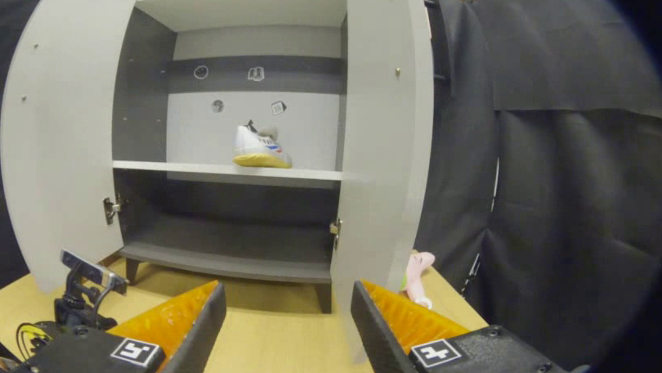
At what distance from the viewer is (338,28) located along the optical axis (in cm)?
62.2

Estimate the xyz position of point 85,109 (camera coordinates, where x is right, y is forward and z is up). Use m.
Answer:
(-0.416, 0.279, 0.157)

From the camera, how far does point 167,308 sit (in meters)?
0.09

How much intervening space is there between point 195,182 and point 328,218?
0.39 meters

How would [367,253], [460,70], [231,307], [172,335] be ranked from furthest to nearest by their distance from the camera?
[460,70] → [231,307] → [367,253] → [172,335]

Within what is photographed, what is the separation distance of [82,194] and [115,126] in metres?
0.18

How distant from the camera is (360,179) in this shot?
325 millimetres

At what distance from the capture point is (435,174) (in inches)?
38.89

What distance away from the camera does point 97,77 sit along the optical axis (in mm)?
291

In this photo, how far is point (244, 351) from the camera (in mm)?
337

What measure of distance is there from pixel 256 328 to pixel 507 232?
980 mm

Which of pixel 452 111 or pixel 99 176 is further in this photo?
pixel 452 111

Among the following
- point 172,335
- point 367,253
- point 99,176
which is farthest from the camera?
point 99,176

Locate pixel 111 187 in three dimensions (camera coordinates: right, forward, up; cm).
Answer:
(-42.9, 38.1, -0.3)

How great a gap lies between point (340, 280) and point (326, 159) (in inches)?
16.34

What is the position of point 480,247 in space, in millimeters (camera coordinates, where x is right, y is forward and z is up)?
(693, 1022, -306)

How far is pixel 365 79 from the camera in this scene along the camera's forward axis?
30.2 centimetres

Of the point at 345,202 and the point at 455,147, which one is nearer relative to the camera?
the point at 345,202

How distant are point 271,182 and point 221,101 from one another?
0.30 meters

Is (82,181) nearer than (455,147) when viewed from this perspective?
Yes

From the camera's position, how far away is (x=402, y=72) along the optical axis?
0.20 metres

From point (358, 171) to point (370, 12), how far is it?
0.24m

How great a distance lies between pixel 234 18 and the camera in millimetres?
525
